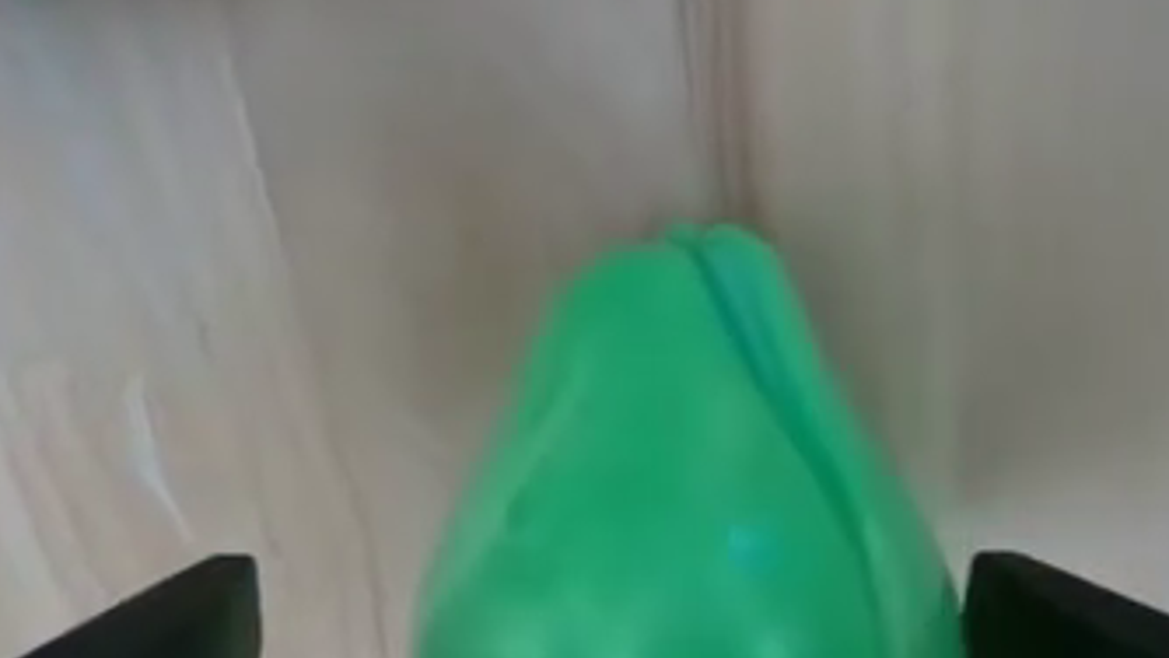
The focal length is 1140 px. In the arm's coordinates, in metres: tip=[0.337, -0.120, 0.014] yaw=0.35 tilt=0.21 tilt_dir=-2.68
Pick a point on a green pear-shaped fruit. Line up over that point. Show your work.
Green pear-shaped fruit: pixel (694, 631)
Spot straight below the gripper: (624, 618)
Error right in the image: about 0.007 m
Error up in the image: about 0.007 m
Image right, in the arm's axes = (cos(yaw), sin(yaw)) = (cos(0.35), sin(0.35)) = (0.939, 0.343)
Image up, in the arm's axes = (-sin(yaw), cos(yaw)) = (-0.343, 0.939)
Move = error right * image right + error up * image up = 0.007 * (0.939, 0.343) + 0.007 * (-0.343, 0.939) = (0.004, 0.009) m
Goal = tip + move = (0.337, -0.120) + (0.004, 0.009) = (0.341, -0.111) m
Distance to move = sqrt(0.004^2 + 0.009^2) = 0.010 m
Lined up before moving (within 0.02 m)? 0.010 < 0.02, so yes
